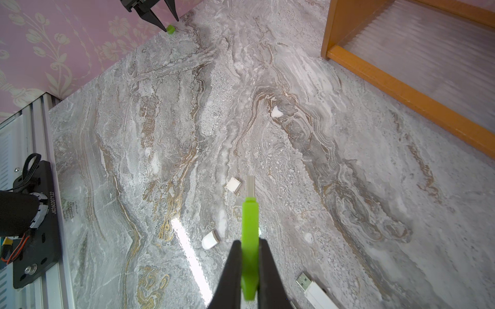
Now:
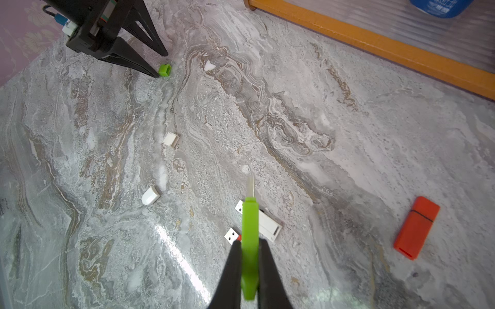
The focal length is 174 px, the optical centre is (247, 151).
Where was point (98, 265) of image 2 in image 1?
[155, 297]
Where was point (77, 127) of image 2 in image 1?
[143, 147]
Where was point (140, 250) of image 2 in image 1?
[196, 295]
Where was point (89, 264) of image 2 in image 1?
[147, 293]
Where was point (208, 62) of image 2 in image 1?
[275, 107]
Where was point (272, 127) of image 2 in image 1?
[341, 198]
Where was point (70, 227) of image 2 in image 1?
[131, 249]
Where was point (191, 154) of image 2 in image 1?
hidden
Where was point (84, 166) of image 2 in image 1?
[147, 189]
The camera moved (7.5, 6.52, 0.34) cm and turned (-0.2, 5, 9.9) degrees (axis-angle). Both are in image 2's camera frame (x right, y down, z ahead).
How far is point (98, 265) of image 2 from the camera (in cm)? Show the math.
Same point in image 1: (155, 297)
Lens distortion: small, but non-square pixels can throw off triangulation
Depth ≈ 21.1 cm
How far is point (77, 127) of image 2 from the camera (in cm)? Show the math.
Same point in image 1: (143, 147)
Lens distortion: small
Corrected for the turn = (143, 147) rotated by (0.2, -5, -9.9) degrees = (122, 167)
Parallax in x = 122 − 77 = 45 px
Pixels from centre = 122 − 247 = -125 px
Depth = (focal length × move right − pixels from centre × move ahead) ÷ parallax = (174 × 7.5 − (-125) × 0.34) ÷ 45 = (1305 − (-42.5)) ÷ 45 = 1347.5 ÷ 45 = 29.9 cm
